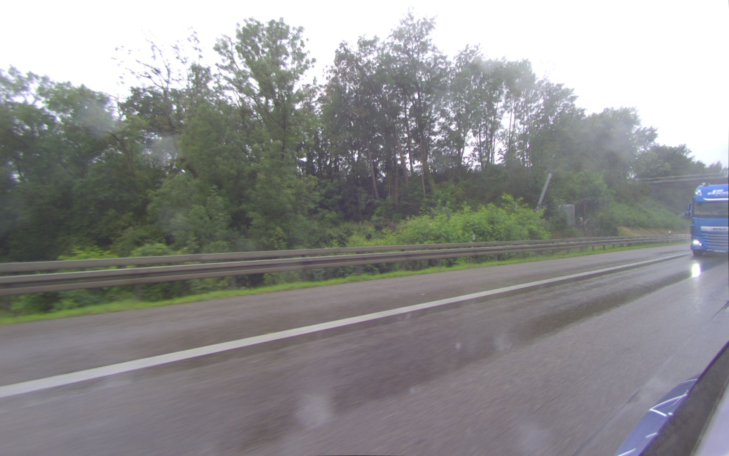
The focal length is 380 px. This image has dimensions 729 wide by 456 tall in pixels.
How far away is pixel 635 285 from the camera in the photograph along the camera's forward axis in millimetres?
9847

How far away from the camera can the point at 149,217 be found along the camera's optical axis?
34942 mm

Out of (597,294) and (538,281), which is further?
(538,281)

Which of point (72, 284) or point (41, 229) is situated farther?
point (41, 229)

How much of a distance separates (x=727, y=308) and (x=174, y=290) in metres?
13.7

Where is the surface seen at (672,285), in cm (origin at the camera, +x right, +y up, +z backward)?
(821, -155, -990)

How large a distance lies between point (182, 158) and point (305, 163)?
2806 cm

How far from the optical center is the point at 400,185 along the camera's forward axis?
49047 millimetres

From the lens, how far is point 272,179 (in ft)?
70.0

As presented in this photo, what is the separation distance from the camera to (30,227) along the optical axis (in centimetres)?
3863

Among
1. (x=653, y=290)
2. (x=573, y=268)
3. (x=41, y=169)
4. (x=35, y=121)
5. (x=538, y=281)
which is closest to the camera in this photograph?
(x=653, y=290)

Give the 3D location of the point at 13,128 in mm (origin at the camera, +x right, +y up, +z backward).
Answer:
(-36211, 9625, -39471)

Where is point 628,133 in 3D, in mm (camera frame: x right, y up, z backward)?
(43314, 13944, -60797)

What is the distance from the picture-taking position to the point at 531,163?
141ft

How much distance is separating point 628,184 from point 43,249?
75.0 metres

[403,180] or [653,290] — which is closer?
[653,290]

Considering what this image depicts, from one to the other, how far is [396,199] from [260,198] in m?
28.2

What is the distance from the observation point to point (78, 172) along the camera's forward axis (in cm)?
4850

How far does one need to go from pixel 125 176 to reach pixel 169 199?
19.9m

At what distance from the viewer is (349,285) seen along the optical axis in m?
9.69

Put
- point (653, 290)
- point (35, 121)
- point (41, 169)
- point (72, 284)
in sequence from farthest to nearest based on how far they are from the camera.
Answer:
point (41, 169) → point (35, 121) → point (653, 290) → point (72, 284)

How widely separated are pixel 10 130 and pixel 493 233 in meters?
48.9

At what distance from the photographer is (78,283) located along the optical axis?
272 inches
